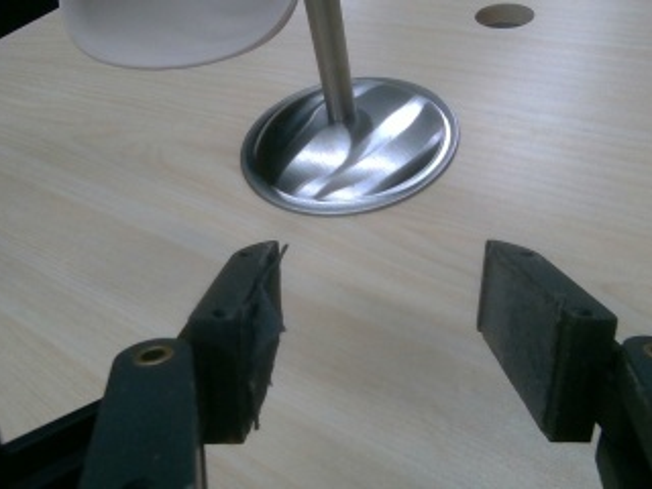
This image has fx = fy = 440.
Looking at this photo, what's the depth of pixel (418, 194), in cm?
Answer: 26.1 cm
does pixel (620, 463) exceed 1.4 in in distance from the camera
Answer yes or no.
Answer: yes
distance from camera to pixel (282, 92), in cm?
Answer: 35.7 cm
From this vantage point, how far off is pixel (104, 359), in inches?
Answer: 8.9 in
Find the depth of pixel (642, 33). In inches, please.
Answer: 13.0 in
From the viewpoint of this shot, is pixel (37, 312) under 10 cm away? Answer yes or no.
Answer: no
